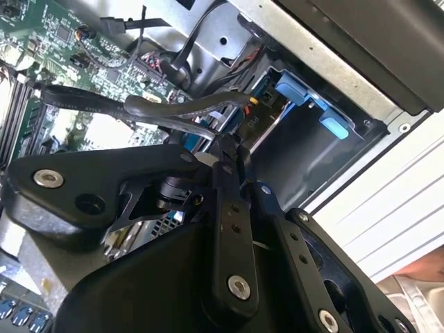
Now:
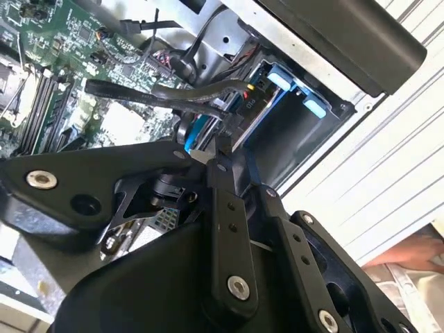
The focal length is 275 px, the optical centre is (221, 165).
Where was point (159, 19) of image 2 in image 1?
[146, 17]
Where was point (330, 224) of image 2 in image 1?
[338, 241]
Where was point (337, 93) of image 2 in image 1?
[365, 110]
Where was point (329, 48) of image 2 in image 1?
[358, 53]
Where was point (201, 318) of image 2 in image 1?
on the gripper
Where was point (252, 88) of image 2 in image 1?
[256, 102]
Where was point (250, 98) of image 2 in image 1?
[253, 115]
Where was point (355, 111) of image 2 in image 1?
[387, 132]
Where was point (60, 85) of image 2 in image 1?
[36, 92]
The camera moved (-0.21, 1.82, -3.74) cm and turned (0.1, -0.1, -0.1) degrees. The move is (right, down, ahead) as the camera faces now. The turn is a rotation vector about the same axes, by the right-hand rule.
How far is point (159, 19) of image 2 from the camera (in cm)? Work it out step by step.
Match in image 1: (146, 17)
Lens distortion: small
Without the rotation = (146, 17) rotated by (-0.1, 0.1, 0.1) degrees = (147, 18)
Disparity in x = 147 - 159 = -12 px
Pixels from centre = 147 - 221 = -74 px
Depth = (focal length × move right - pixels from centre × move ahead) / disparity = (275 × (-0.21) - (-74) × (-3.74)) / (-12) = (-57.75 - 276.76) / (-12) = -334.51 / (-12) = 27.9 cm
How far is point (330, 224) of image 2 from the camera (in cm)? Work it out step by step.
Match in image 1: (338, 241)
Lens distortion: small
Without the rotation = (338, 241) rotated by (-0.1, 0.1, 0.1) degrees = (338, 242)
Disparity in y = 242 - 224 = 18 px
Pixels from centre = 242 - 165 = 77 px
Depth = (focal length × move down - pixels from centre × move ahead) / disparity = (275 × 1.82 - 77 × (-3.74)) / 18 = (500.5 - (-287.98)) / 18 = 788.48 / 18 = 43.8 cm
